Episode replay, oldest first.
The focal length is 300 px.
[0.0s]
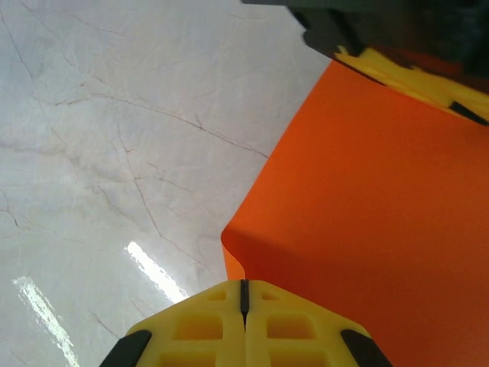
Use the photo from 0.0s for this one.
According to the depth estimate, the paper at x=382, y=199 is 10.6 centimeters from the camera.
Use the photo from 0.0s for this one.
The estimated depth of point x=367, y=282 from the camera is 10.5 centimeters.
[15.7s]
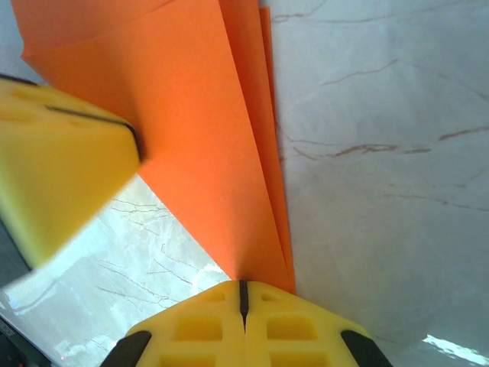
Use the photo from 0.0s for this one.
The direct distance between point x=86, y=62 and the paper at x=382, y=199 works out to 16.0 centimeters.
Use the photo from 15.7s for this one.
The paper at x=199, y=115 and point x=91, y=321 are 18.0 centimeters apart.
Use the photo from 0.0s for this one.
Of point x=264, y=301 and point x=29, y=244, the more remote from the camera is point x=29, y=244.
